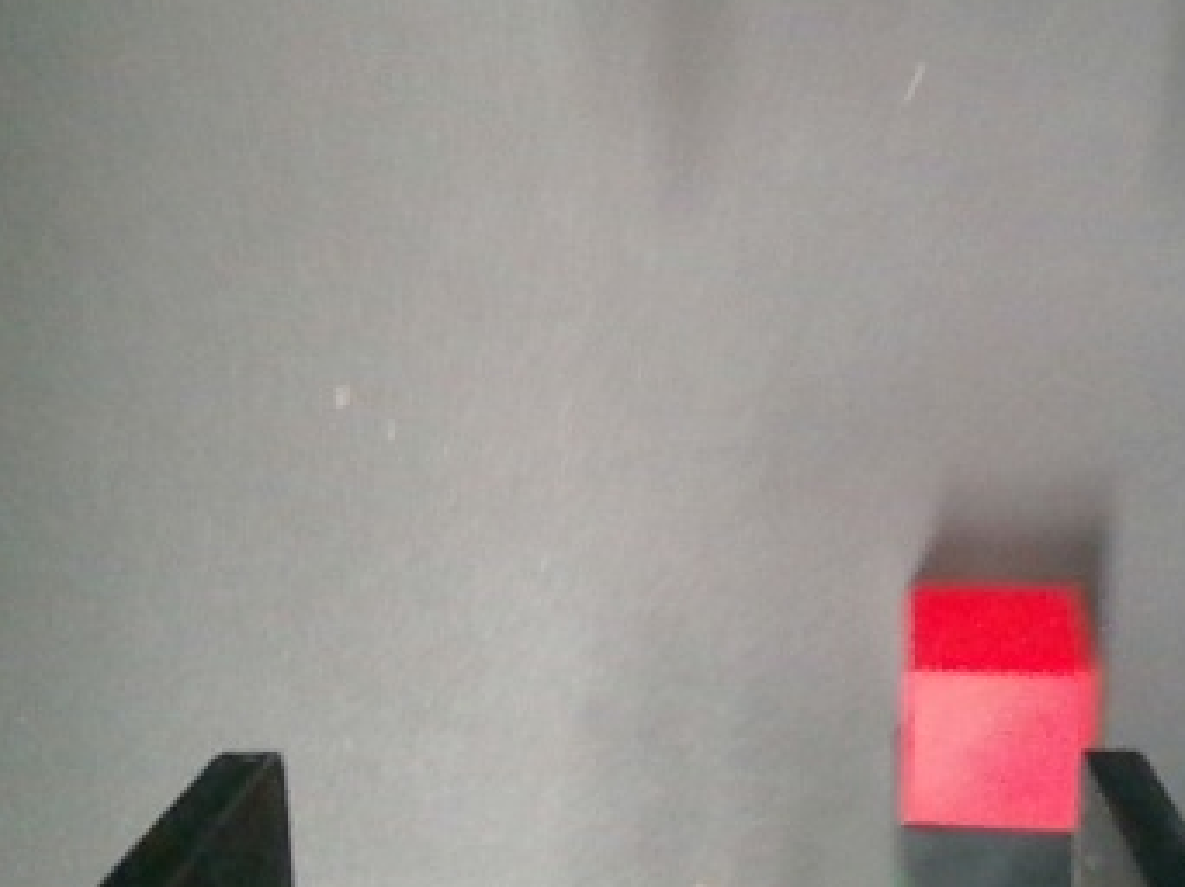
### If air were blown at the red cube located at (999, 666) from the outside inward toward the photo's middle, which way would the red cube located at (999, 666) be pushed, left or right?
left

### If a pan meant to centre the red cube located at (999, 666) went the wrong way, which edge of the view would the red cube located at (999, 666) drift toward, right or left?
right

